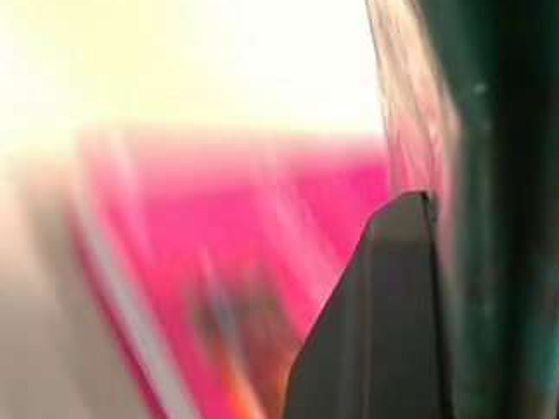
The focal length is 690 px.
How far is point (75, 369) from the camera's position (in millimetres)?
255

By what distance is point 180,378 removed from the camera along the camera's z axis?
24.6 centimetres

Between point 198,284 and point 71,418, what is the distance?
0.063 metres

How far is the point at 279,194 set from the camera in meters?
0.329

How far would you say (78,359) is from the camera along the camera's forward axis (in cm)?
25.8

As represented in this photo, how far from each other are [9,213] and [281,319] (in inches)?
4.50

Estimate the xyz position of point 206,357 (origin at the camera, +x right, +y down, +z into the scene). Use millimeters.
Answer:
(-25, 52, 253)

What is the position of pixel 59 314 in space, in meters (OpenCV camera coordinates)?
(-0.079, 0.038, 0.267)

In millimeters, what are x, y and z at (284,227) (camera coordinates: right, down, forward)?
(3, 8, 316)

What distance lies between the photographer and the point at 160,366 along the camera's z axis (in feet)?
0.832

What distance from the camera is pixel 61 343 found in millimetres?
259

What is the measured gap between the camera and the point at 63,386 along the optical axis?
0.249 metres

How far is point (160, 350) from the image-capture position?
25.3cm

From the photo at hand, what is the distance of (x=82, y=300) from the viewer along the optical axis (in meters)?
0.274
